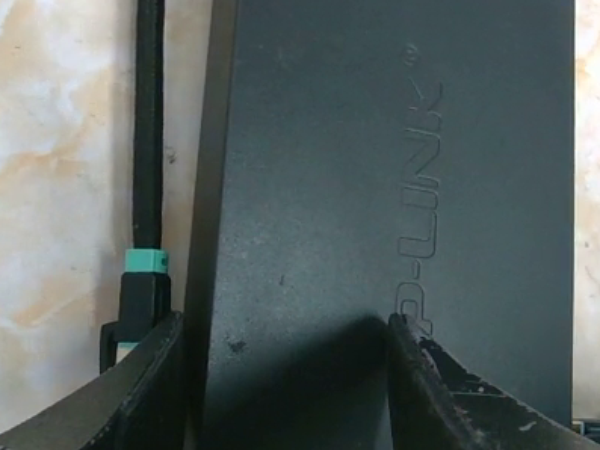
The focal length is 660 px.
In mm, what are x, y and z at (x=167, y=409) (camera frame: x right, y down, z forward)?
(-22, 31, 109)

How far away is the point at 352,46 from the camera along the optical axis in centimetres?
14.9

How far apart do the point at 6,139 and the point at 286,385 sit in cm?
8.4

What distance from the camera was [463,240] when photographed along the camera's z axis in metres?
0.16

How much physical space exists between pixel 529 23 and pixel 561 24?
0.036 feet

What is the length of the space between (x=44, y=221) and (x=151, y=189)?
2.5 centimetres

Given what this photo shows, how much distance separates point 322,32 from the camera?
14.6 centimetres

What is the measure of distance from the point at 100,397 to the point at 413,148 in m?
0.09

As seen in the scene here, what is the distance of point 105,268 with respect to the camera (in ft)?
0.50

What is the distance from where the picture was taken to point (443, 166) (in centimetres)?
15.6

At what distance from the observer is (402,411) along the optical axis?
4.77 inches

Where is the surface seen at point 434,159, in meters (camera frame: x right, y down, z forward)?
(0.032, -0.015, 0.155)

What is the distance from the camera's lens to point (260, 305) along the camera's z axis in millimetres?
134

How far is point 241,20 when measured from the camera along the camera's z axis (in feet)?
0.45

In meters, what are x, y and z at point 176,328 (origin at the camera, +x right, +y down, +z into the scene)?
(-0.025, 0.021, 0.132)

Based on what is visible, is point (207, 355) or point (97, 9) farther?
point (97, 9)

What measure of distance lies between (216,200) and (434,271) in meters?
0.05

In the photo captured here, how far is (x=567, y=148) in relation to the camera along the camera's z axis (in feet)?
0.57

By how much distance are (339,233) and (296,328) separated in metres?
0.02

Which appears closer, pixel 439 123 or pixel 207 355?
pixel 207 355
